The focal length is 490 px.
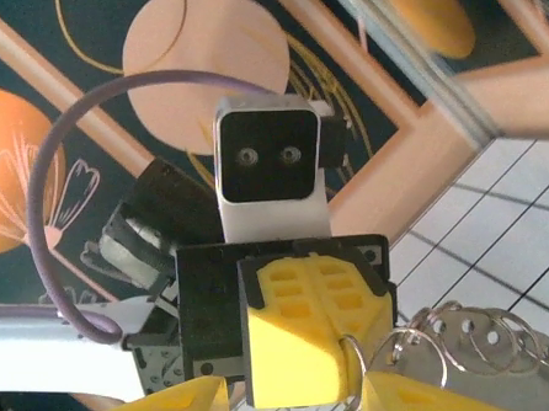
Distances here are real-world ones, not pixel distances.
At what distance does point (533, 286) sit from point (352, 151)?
392mm

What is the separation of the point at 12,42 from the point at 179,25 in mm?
241

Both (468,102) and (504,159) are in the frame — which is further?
(468,102)

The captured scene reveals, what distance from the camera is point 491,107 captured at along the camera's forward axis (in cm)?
74.8

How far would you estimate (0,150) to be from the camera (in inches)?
29.10

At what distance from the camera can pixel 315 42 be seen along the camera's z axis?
76.4 centimetres

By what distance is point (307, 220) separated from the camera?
219 millimetres

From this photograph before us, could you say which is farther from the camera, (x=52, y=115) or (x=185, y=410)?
(x=52, y=115)

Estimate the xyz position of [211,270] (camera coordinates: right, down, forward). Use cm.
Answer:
(-2.7, 2.8, 20.7)

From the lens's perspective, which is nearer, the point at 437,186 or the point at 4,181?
the point at 4,181

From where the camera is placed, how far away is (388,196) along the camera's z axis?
81.4 cm

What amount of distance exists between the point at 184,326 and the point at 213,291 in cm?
2.0

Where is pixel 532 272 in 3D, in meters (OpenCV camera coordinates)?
(0.260, 0.068, 0.481)

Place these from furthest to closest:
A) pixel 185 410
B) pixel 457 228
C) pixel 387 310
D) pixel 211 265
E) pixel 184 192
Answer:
pixel 457 228, pixel 184 192, pixel 211 265, pixel 387 310, pixel 185 410

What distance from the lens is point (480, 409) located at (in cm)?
7.2

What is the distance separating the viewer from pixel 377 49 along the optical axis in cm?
77.4

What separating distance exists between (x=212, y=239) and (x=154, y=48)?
54.8cm

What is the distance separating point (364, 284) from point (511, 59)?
1.781 feet

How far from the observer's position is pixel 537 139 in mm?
657

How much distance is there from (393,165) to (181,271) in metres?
0.655

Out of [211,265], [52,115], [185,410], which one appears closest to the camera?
[185,410]

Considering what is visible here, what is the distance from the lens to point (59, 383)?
0.338 meters

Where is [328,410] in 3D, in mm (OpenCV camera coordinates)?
(65, 249, 581)
